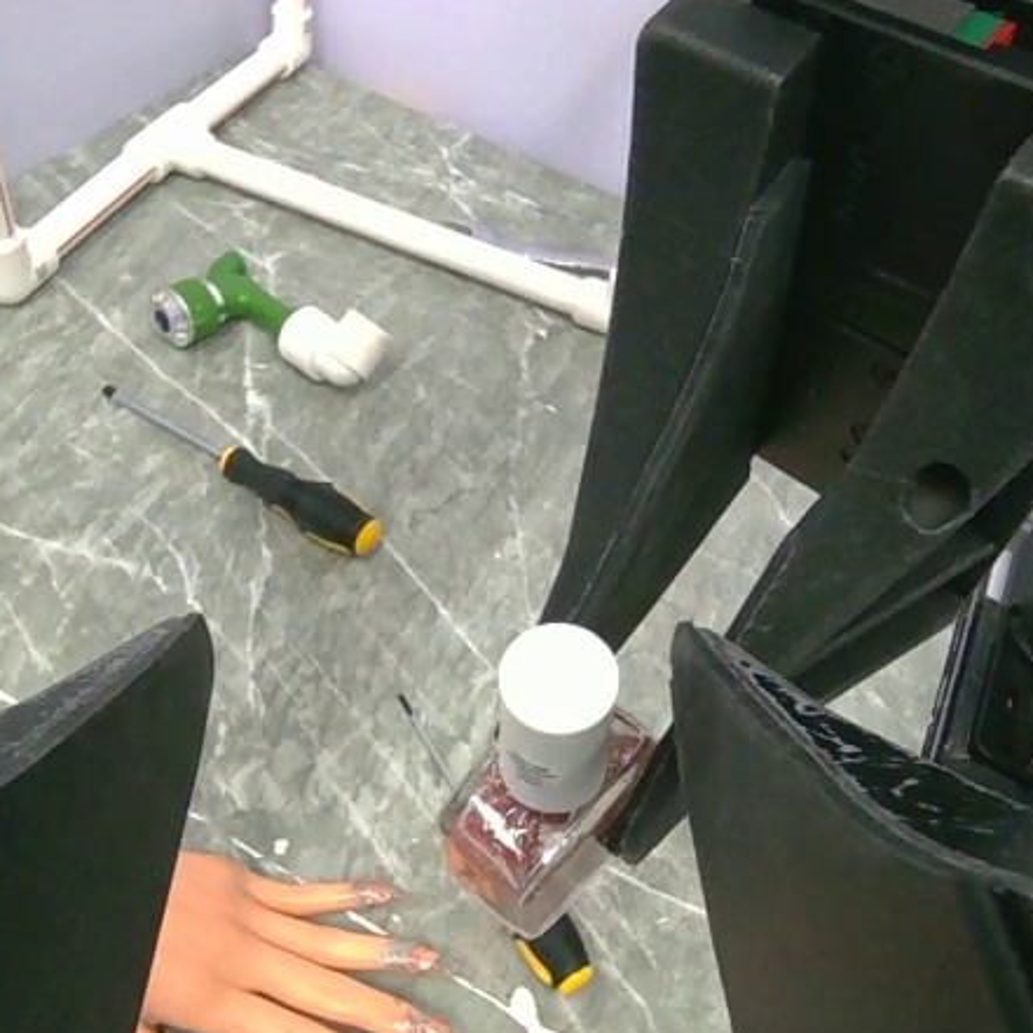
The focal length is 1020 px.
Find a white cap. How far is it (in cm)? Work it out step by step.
Pixel: (558, 666)
Edges: (503, 716), (610, 719)
Size in pixels = sqrt((610 - 503)^2 + (719 - 716)^2) = 107 px
Real size ≈ 1.3 cm
Depth = focal length * real size / size in pixels = 1020 * 1.3 / 107 = 12.4 cm
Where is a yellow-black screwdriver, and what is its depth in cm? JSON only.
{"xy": [310, 502], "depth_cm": 54.8}
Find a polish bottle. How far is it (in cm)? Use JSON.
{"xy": [532, 806], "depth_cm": 15.0}
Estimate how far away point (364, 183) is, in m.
0.788
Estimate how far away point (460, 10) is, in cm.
81.1
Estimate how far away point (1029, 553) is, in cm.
59.5
